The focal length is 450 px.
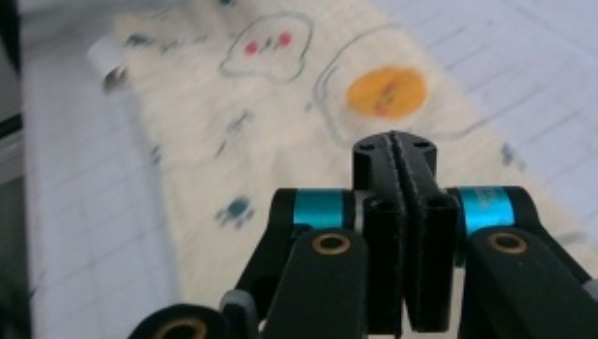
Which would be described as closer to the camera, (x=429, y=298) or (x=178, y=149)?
(x=429, y=298)

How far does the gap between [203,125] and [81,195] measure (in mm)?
69

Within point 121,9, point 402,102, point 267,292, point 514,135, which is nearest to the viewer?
point 267,292

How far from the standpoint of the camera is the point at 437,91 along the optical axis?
20.9 centimetres

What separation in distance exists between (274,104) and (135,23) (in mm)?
150

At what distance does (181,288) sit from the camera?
0.615ft

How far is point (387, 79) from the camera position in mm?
223

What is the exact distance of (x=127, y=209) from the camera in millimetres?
221

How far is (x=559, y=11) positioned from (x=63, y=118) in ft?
0.934

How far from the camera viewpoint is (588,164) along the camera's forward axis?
0.167 metres

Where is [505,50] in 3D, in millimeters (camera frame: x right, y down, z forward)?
(103, -59, 213)

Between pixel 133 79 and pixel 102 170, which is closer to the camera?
pixel 102 170

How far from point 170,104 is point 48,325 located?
0.122 metres

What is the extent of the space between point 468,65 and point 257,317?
0.603ft

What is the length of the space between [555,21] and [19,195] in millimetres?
375

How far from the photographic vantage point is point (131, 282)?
0.196 metres

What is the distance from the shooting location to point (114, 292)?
0.641 feet

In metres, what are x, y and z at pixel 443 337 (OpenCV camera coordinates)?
(0.048, 0.056, 0.146)

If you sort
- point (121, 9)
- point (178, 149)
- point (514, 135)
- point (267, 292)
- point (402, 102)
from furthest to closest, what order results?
point (121, 9) → point (178, 149) → point (402, 102) → point (514, 135) → point (267, 292)

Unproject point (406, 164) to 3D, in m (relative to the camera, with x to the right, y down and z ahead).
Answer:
(0.022, -0.001, 0.092)

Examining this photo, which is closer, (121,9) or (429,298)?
(429,298)

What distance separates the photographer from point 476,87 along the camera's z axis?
0.204 metres

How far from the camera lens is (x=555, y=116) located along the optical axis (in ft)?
0.600
